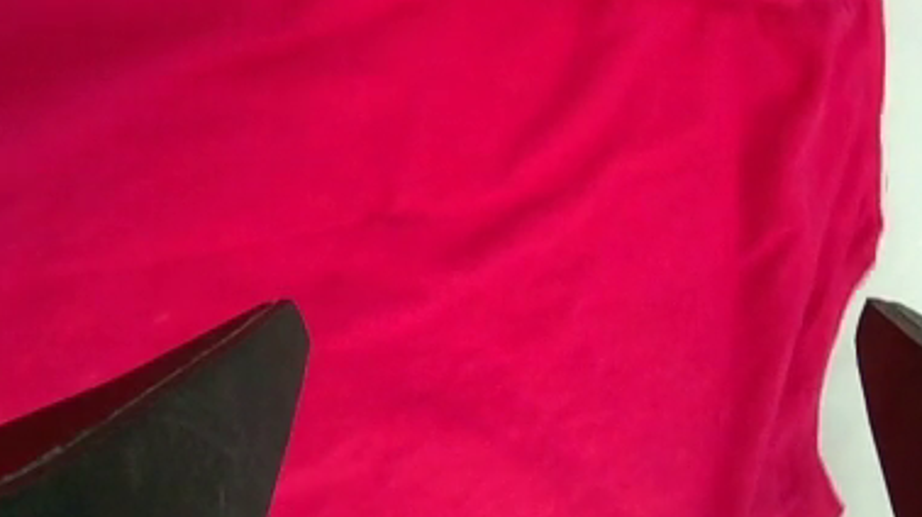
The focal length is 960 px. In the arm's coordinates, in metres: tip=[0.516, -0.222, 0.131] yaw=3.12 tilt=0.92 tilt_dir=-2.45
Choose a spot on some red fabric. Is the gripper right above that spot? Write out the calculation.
Red fabric: pixel (162, 64)
Where the gripper would land: (231, 162)
Offset right in the picture ≈ -0.014 m
Offset up in the picture ≈ 0.026 m
Picture right, in the arm's axes = (cos(yaw), sin(yaw)) = (cos(3.12), sin(3.12)) = (-1.000, 0.022)
Picture up, in the arm's axes = (-sin(yaw), cos(yaw)) = (-0.022, -1.000)
Move = offset right × picture right + offset up × picture up = -0.014 × (-1.000, 0.022) + 0.026 × (-0.022, -1.000) = (0.013, -0.026) m
Goal = tip + move = (0.516, -0.222) + (0.013, -0.026) = (0.529, -0.248) m
Length of the move = √(0.013² + (-0.026)²) = 0.029 m
Lined up (within 0.02 m)? 0.029 ≥ 0.02, so no
